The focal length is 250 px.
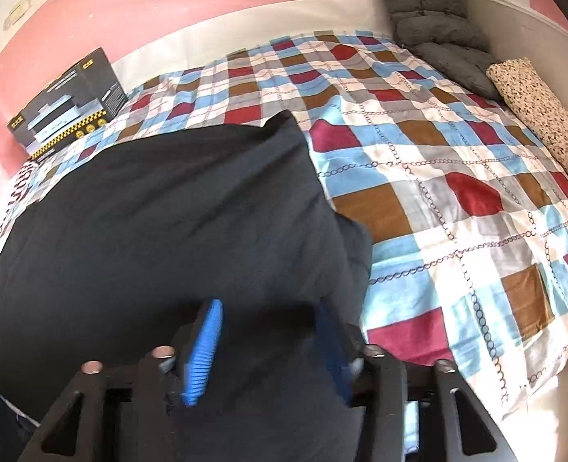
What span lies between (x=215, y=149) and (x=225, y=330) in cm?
14.6

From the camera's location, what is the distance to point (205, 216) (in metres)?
0.16

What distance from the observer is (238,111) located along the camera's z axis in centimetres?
44.9

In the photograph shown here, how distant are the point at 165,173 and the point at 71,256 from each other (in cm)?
10.0

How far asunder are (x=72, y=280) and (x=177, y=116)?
19.14 inches

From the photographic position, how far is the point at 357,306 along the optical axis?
144 mm

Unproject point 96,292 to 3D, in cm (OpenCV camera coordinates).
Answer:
(-12.2, 3.9, 12.6)

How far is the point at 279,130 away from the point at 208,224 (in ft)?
0.36

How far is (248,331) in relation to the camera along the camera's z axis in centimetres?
12.5

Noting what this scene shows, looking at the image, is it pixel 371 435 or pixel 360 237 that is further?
pixel 360 237

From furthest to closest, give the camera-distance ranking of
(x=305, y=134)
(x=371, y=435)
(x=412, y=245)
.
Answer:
(x=305, y=134), (x=412, y=245), (x=371, y=435)

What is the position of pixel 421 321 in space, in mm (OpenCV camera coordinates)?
(114, 72, 172)

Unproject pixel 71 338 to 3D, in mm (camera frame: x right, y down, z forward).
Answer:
(-140, 71, 109)

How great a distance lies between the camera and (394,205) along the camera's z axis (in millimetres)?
250

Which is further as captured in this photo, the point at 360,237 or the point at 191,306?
the point at 360,237

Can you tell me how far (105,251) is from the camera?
0.455 feet

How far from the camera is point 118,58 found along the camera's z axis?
0.58 m

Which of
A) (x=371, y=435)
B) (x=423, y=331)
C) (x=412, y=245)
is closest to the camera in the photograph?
(x=371, y=435)

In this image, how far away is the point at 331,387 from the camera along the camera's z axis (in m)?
0.11

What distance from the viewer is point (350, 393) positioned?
66 millimetres

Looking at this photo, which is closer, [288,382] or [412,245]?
[288,382]

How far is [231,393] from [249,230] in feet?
0.31

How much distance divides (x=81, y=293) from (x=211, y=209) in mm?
110
